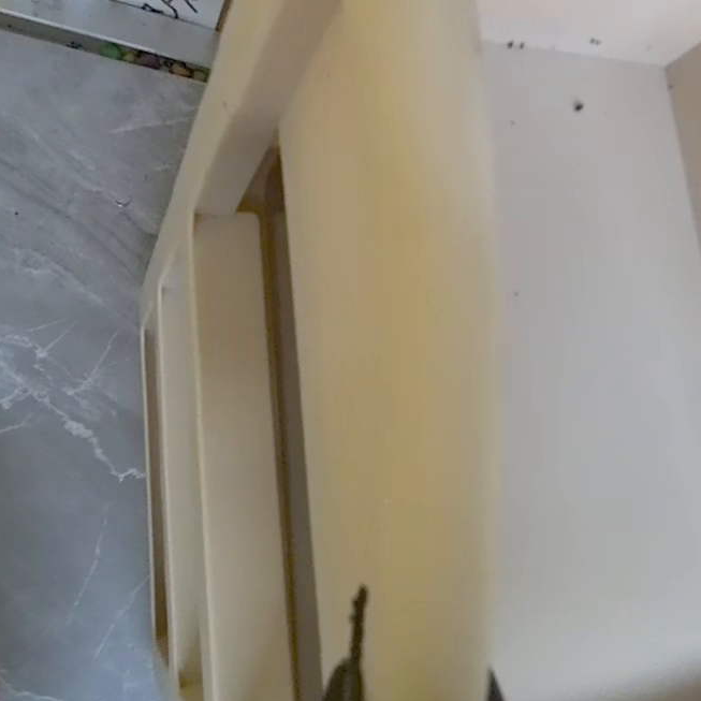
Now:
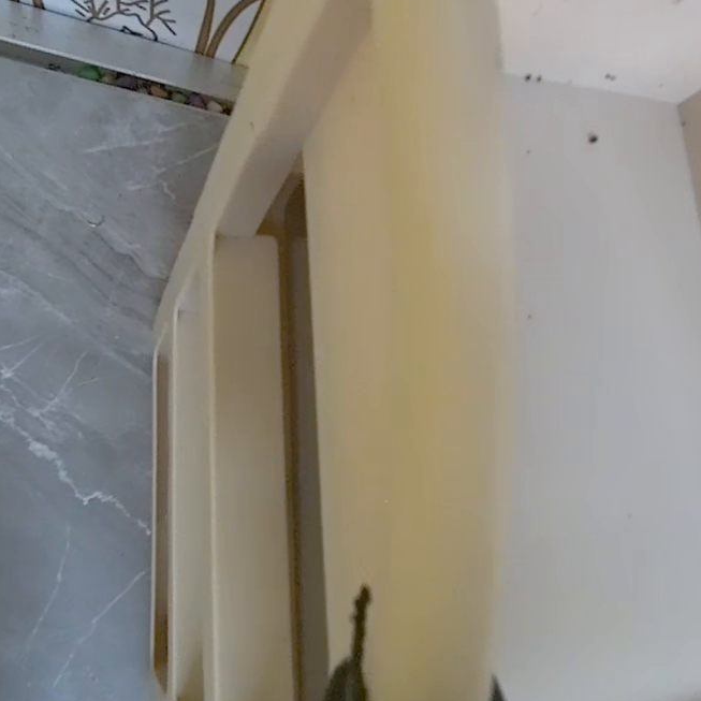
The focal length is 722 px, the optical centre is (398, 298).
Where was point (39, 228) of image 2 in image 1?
[68, 208]
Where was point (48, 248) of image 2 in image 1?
[78, 229]
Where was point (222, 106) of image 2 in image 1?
hidden
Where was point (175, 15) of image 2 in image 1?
out of view
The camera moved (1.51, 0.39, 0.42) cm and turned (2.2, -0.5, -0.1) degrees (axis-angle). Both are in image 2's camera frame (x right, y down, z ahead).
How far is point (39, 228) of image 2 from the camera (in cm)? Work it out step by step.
In image 1: (68, 208)
Lens distortion: small
Corrected for the turn = (68, 208) rotated by (-2.2, 0.5, 0.1) degrees = (77, 236)
Parallax in x = 77 - 39 = 38 px
Pixels from centre = 77 - 398 = -321 px
Depth = (focal length * move right - pixels from centre * move ahead) / parallax = (722 * 1.51 - (-321) * 0.42) / 38 = (1090.22 - (-134.82)) / 38 = 1225.04 / 38 = 32.2 cm
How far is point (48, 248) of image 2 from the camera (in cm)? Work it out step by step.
In image 1: (78, 229)
Lens distortion: small
Corrected for the turn = (78, 229) rotated by (-2.2, 0.5, 0.1) degrees = (87, 257)
Parallax in x = 87 - 48 = 39 px
Pixels from centre = 87 - 398 = -311 px
Depth = (focal length * move right - pixels from centre * move ahead) / parallax = (722 * 1.51 - (-311) * 0.42) / 39 = (1090.22 - (-130.62)) / 39 = 1220.84 / 39 = 31.3 cm
